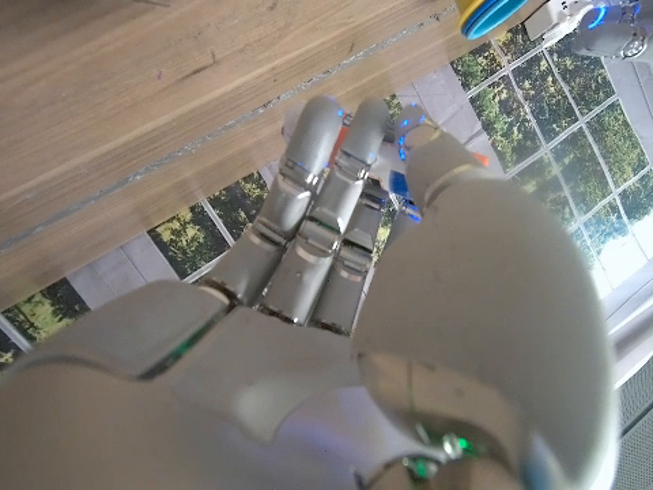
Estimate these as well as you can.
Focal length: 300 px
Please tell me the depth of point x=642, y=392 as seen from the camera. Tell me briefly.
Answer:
50.0 inches or so.
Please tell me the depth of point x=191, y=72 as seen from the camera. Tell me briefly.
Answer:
10.1 inches or so.
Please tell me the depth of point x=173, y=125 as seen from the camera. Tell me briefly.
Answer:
12.6 inches or so.
